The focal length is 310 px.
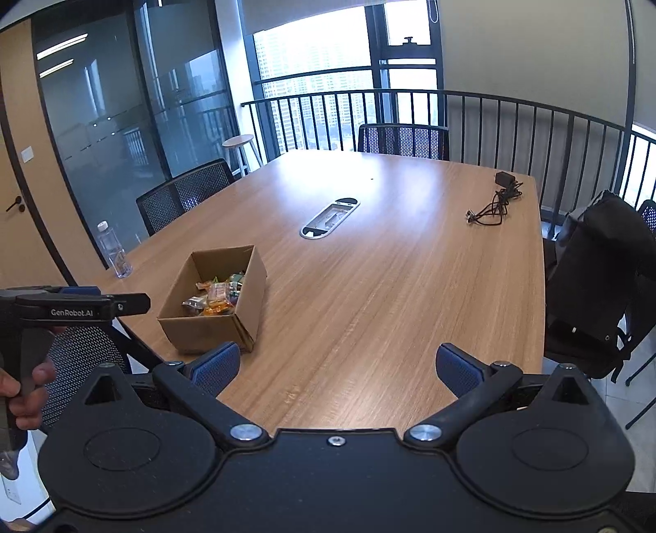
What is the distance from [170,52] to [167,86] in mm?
320

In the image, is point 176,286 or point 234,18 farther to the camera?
point 234,18

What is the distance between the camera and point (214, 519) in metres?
0.033

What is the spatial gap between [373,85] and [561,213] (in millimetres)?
1654

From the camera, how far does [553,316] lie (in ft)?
2.330

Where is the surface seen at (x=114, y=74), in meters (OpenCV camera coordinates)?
(-1.640, -1.457, 1.449)

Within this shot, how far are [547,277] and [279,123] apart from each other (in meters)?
2.478

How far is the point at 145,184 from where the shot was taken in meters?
2.021

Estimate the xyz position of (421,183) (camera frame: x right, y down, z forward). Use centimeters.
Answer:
(29.6, -30.8, 101.3)

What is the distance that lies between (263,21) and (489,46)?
195.6 cm

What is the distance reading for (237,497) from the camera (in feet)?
0.126

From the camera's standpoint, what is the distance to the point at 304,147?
2508 mm

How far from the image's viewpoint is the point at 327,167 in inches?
48.49

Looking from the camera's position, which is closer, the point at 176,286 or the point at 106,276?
the point at 176,286

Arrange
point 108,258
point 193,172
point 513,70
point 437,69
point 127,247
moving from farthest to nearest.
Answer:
point 127,247 → point 437,69 → point 513,70 → point 193,172 → point 108,258

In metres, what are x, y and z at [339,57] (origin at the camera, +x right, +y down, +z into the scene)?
(0.022, -1.713, 2.023)

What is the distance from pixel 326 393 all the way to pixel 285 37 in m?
2.858

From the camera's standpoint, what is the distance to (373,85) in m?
2.001

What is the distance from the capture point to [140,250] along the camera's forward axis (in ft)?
2.948

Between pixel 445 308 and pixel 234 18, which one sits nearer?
pixel 445 308

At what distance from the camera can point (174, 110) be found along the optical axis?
2.035 metres

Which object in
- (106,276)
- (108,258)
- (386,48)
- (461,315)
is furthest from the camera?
(386,48)

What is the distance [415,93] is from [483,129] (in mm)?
517
